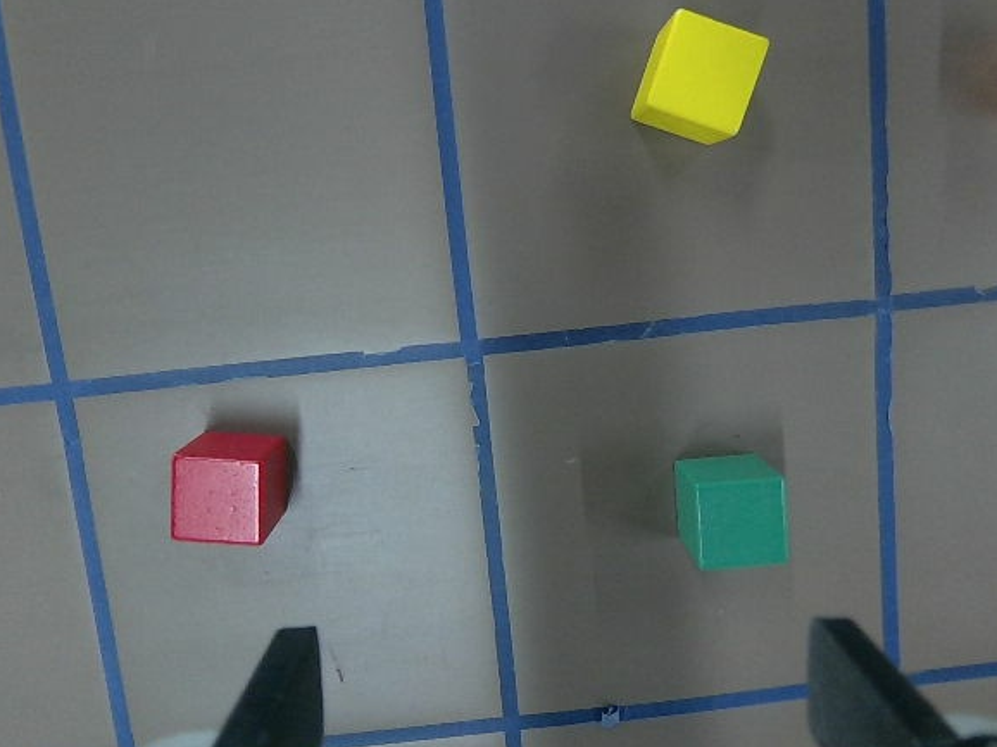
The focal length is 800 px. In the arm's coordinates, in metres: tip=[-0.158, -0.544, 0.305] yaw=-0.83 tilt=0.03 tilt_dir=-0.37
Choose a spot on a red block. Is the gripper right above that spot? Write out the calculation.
Red block: pixel (233, 478)
Where the gripper would land: (508, 398)
Offset right in the image ≈ -0.147 m
Offset up in the image ≈ -0.031 m
Image right, in the arm's axes = (cos(yaw), sin(yaw)) = (cos(-0.83), sin(-0.83)) = (0.675, -0.738)
Image up, in the arm's axes = (-sin(yaw), cos(yaw)) = (0.738, 0.675)
Move = offset right × image right + offset up × image up = -0.147 × (0.675, -0.738) + (-0.031) × (0.738, 0.675) = (-0.122, 0.088) m
Target = tip + move = (-0.158, -0.544) + (-0.122, 0.088) = (-0.280, -0.456) m
Length of the move = √((-0.122)² + 0.088²) = 0.150 m
Lined up (within 0.02 m)? 0.150 ≥ 0.02, so no
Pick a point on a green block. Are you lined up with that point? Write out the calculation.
Green block: pixel (730, 497)
Where the gripper would land: (508, 398)
Offset right in the image ≈ 0.116 m
Offset up in the image ≈ -0.049 m
Image right, in the arm's axes = (cos(yaw), sin(yaw)) = (cos(-0.83), sin(-0.83)) = (0.675, -0.738)
Image up, in the arm's axes = (-sin(yaw), cos(yaw)) = (0.738, 0.675)
Move = offset right × image right + offset up × image up = 0.116 × (0.675, -0.738) + (-0.049) × (0.738, 0.675) = (0.042, -0.119) m
Target = tip + move = (-0.158, -0.544) + (0.042, -0.119) = (-0.116, -0.663) m
Length of the move = √(0.042² + (-0.119)²) = 0.126 m
Lined up (within 0.02 m)? 0.126 ≥ 0.02, so no
